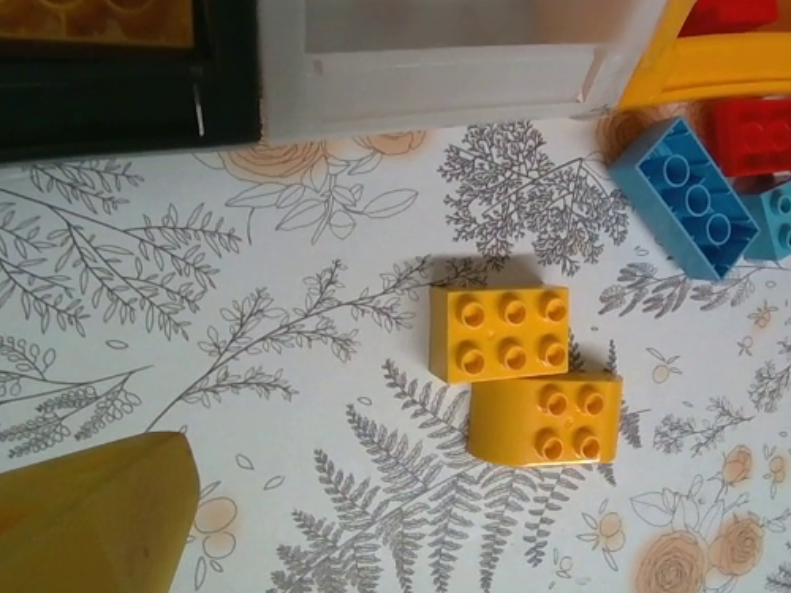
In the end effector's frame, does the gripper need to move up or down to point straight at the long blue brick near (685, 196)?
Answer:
down
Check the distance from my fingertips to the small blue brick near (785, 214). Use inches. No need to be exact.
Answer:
9
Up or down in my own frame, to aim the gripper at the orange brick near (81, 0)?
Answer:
up
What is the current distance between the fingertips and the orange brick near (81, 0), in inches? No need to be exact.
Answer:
6
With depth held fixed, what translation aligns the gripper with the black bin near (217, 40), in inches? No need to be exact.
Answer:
3 to the left, then 2 up
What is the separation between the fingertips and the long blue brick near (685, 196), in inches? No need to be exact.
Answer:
7
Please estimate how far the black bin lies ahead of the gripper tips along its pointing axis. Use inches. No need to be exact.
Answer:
3
